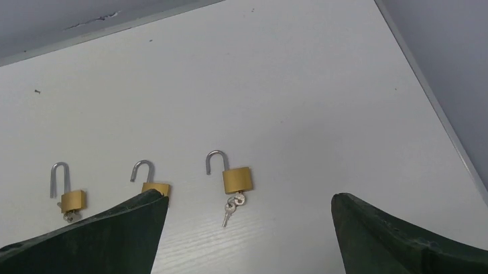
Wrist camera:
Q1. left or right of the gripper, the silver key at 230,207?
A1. Left

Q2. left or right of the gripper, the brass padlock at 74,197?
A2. Left

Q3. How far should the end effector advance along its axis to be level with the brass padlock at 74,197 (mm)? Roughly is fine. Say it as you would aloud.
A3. One hundred thirty-three millimetres

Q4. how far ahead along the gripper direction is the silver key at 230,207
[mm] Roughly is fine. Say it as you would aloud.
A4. One hundred twenty millimetres

